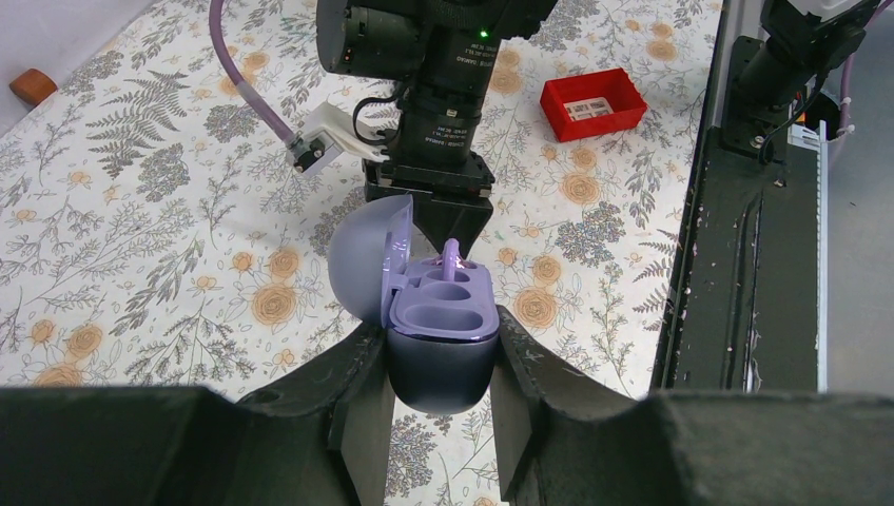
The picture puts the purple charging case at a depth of 11.4 centimeters.
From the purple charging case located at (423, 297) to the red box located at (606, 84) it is 50.4 centimeters.
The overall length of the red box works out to 10.9 centimeters.
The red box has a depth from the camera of 52.9 centimeters.
